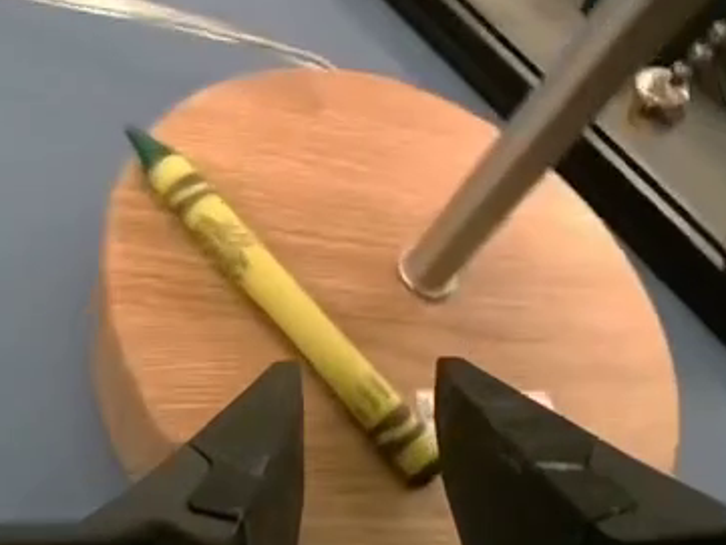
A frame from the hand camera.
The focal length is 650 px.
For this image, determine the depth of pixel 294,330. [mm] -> The camera is 120 mm from pixel 294,330.
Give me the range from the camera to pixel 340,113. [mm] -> Estimated at 170 mm.
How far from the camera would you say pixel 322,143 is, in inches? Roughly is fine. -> Somewhere near 6 in.
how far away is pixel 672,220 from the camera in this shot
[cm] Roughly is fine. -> About 24 cm.
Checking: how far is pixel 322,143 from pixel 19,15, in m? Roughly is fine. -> 0.11 m or so.
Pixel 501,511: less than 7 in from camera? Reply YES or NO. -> YES
